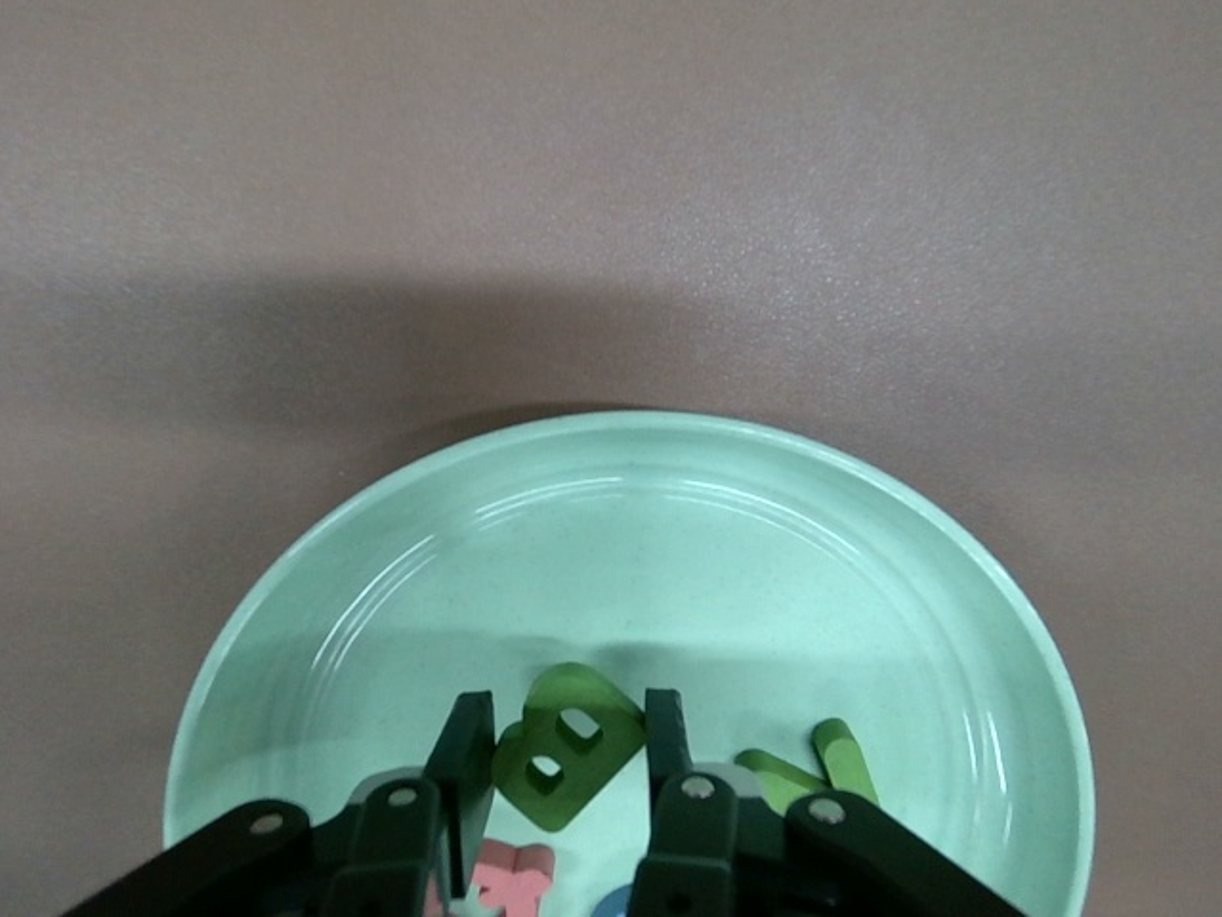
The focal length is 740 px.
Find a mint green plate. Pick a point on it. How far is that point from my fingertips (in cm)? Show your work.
Where the fingertips would meet: pixel (566, 730), depth ≈ 16.4 cm
Mint green plate: pixel (736, 564), depth ≈ 16.5 cm
Forward = object depth - fingertip depth = 16.5 - 16.4 = 0.1 cm
Right of the fingertips ≈ 3.8 cm
Down from the fingertips ≈ -3.7 cm
Distance = √(forward² + right² + down²) = √(0.1² + 3.8² + (-3.7)²) = 5.3 cm
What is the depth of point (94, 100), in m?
0.150
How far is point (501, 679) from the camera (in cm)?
17.0
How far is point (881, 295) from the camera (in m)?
0.159
